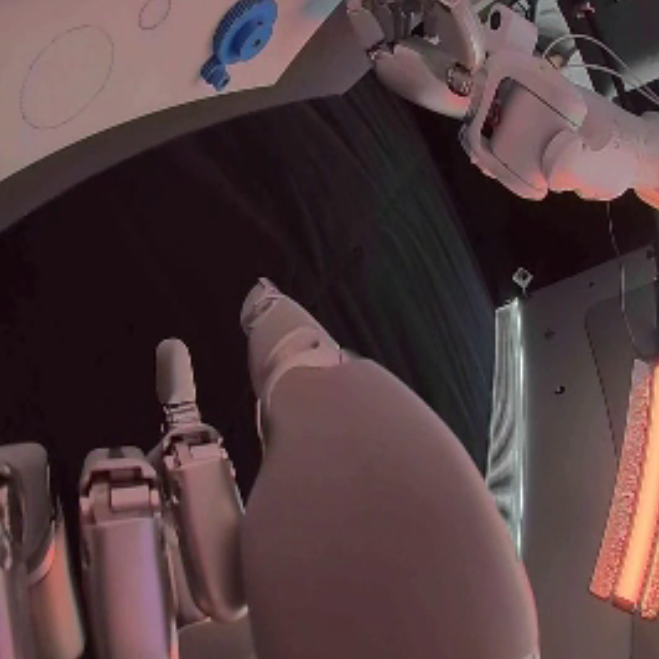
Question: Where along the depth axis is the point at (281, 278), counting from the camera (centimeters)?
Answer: 82.0 cm

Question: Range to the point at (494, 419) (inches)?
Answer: 83.9 in

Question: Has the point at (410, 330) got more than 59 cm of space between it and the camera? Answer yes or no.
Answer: Yes

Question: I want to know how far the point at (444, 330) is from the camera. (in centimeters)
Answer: 171.8 cm

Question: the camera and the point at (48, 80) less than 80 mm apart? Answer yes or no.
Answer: No

